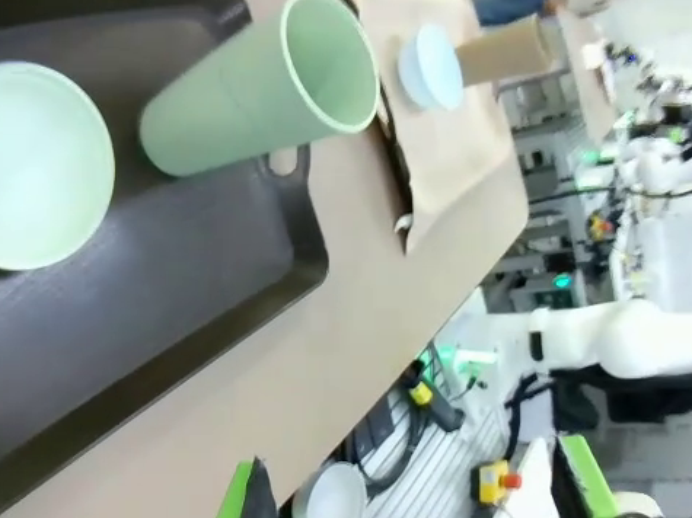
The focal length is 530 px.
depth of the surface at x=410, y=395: 876 millimeters
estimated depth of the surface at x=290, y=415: 459 millimeters
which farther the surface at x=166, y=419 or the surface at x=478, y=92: The surface at x=478, y=92
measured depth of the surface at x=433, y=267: 696 millimeters
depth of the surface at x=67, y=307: 308 millimeters
